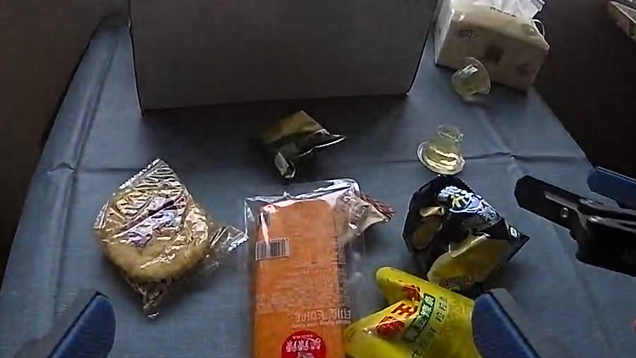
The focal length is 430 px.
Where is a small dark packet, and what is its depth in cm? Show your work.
Location: (295, 138)
Edges: (271, 160), (319, 123)
Size in the image = √((319 − 271)² + (160 − 123)²) = 61 px
True size ≈ 5.0 cm
Distance from the camera = focal length × true size ÷ size in the image = 430 × 5.0 ÷ 61 = 35.2 cm
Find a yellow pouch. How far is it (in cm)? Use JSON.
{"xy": [429, 353], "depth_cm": 24.4}
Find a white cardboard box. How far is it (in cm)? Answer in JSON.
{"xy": [280, 53], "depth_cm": 39.3}
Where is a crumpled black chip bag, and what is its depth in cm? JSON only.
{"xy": [457, 233], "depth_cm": 28.8}
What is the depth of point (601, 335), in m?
0.273
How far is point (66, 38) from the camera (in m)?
0.562
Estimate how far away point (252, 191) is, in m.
0.345
